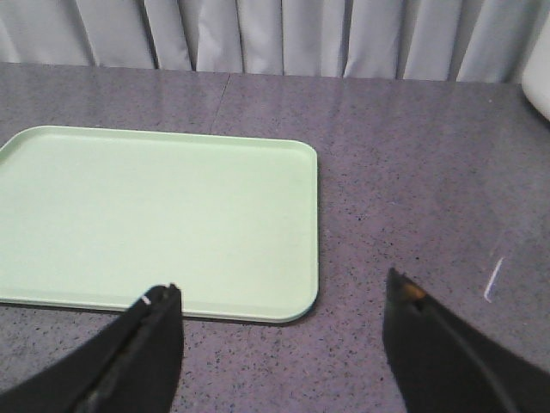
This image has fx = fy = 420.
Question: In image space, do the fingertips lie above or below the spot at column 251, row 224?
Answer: below

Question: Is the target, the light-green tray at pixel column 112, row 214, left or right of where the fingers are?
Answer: left

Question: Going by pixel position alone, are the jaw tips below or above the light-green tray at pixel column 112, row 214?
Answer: below

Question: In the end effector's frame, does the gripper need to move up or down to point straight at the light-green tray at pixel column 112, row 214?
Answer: down

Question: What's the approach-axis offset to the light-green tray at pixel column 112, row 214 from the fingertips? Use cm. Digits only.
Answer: 29.9

